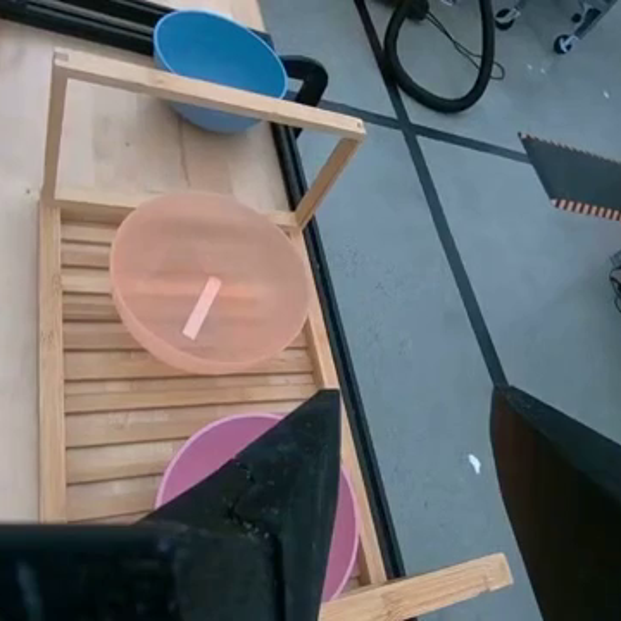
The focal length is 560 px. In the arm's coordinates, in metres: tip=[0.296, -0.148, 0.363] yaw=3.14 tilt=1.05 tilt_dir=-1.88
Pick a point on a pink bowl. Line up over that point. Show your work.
Pink bowl: at (216, 442)
Spot straight below the gripper: (121, 619)
Offset right in the image ≈ 0.032 m
Offset up in the image ≈ 0.112 m
Image right, in the arm's axes = (cos(yaw), sin(yaw)) = (cos(3.14), sin(3.14)) = (-1.000, 0.002)
Image up, in the arm's axes = (-sin(yaw), cos(yaw)) = (-0.002, -1.000)
Move = offset right × image right + offset up × image up = 0.032 × (-1.000, 0.002) + 0.112 × (-0.002, -1.000) = (-0.032, -0.112) m
New position = tip + move = (0.296, -0.148) + (-0.032, -0.112) = (0.264, -0.260) m
Length of the move = √((-0.032)² + (-0.112)²) = 0.116 m
Lined up before moving (within 0.02 m)? 0.116 ≥ 0.02, so no
